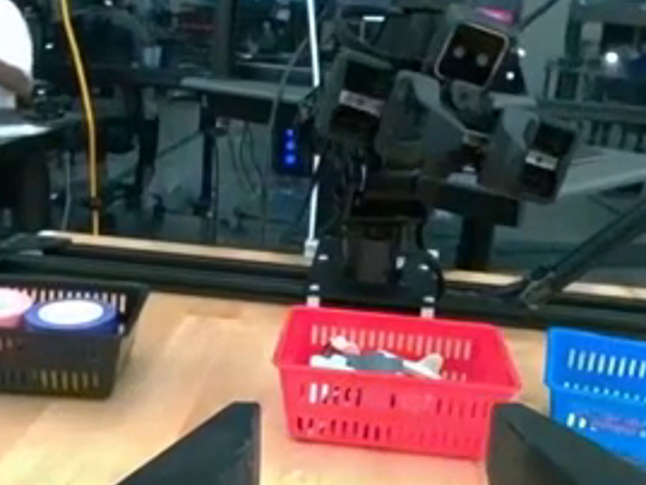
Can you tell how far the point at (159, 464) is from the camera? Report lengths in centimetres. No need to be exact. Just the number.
8
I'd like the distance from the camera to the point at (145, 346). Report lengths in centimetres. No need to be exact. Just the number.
62
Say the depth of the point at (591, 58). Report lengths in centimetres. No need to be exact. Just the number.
357
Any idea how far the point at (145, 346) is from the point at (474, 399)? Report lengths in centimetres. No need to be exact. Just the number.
28
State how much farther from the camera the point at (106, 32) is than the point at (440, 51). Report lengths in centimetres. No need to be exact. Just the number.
278
